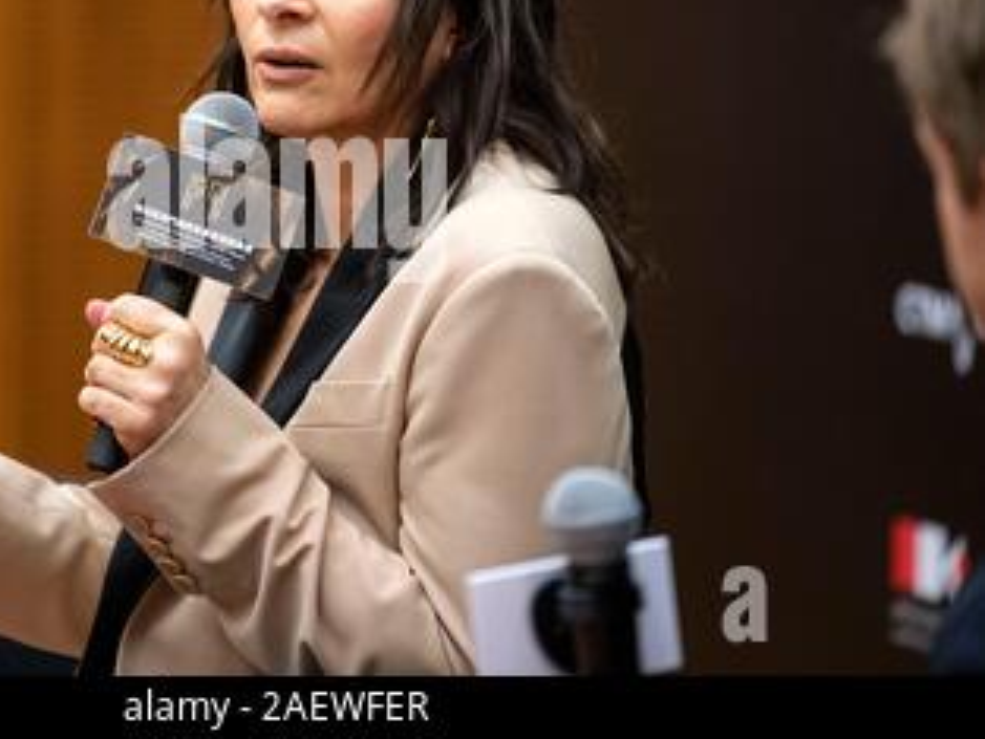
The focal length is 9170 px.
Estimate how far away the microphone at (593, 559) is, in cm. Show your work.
Opposite edges: (592, 468), (592, 675)
Real size across the view ≈ 11.2 cm
Size in pixels = 675 − 468 = 207 px
Distance = focal length × real size ÷ size in pixels = 9170 × 11.2 ÷ 207 = 496.2 cm
